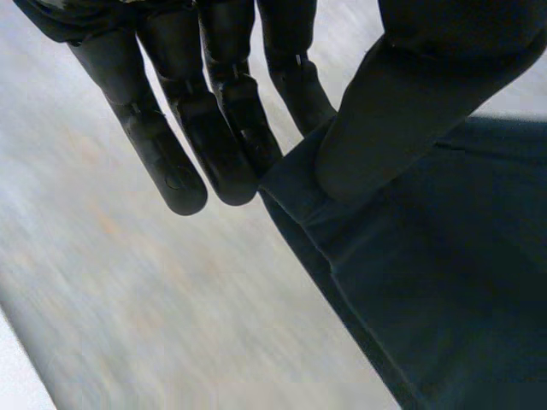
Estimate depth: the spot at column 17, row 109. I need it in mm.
around 682 millimetres
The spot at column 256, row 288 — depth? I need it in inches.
around 22 inches
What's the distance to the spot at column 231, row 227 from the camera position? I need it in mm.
around 593 millimetres
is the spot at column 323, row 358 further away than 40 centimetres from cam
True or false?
true
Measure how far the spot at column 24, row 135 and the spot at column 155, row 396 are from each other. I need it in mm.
around 563 millimetres
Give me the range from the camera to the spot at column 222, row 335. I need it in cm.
around 55 centimetres
